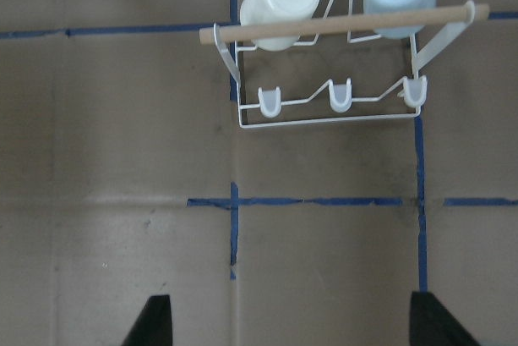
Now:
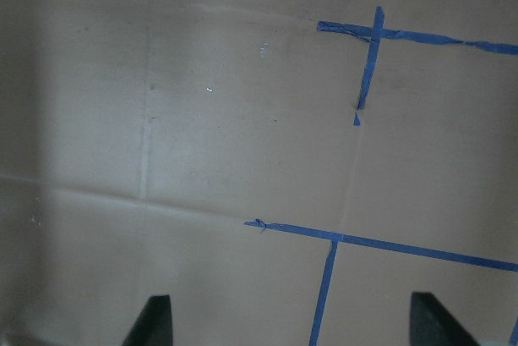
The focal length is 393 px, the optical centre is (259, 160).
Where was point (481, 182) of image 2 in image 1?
[348, 315]
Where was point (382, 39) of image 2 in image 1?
[240, 206]
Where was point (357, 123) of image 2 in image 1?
[233, 277]
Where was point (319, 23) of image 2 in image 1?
[188, 200]
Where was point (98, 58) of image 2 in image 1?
[10, 250]
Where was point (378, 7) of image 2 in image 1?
[232, 182]
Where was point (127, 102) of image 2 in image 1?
[35, 285]
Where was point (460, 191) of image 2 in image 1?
[333, 326]
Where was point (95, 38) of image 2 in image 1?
[7, 234]
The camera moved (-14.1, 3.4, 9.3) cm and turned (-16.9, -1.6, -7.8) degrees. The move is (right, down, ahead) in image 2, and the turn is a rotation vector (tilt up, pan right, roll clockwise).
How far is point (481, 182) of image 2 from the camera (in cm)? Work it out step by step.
Same point in image 1: (348, 315)
Lens distortion: small
Without the rotation = (348, 315) rotated by (16.9, 1.6, 7.8) degrees = (340, 203)
Disparity in x = 340 - 481 = -141 px
Pixels from centre = 340 - 259 = 81 px
Depth = (focal length * move right - pixels from centre * move ahead) / disparity = (393 * (-14.1) - 81 * 9.3) / (-141) = (-5541.3 - 753.3) / (-141) = -6294.6 / (-141) = 44.6 cm
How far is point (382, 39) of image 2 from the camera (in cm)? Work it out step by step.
Same point in image 1: (240, 206)
Lens distortion: small
Without the rotation = (240, 206) rotated by (16.9, 1.6, 7.8) degrees = (253, 87)
Disparity in x = 253 - 382 = -129 px
Pixels from centre = 253 - 259 = -6 px
Depth = (focal length * move right - pixels from centre * move ahead) / disparity = (393 * (-14.1) - (-6) * 9.3) / (-129) = (-5541.3 - (-55.8)) / (-129) = -5485.5 / (-129) = 42.5 cm
